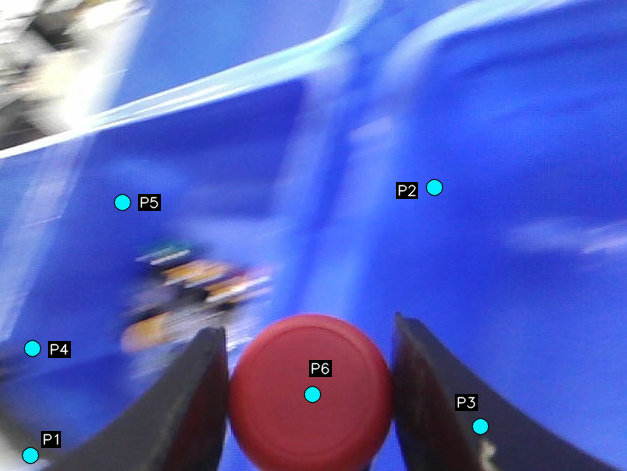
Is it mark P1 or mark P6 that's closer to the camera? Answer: Mark P6
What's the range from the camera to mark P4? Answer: 52.3 cm
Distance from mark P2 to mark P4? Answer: 43.5 cm
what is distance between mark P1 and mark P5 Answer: 37.1 cm
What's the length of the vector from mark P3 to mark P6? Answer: 4.5 cm
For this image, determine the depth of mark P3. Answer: 7.5 cm
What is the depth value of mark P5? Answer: 58.7 cm
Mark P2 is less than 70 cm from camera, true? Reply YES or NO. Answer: YES
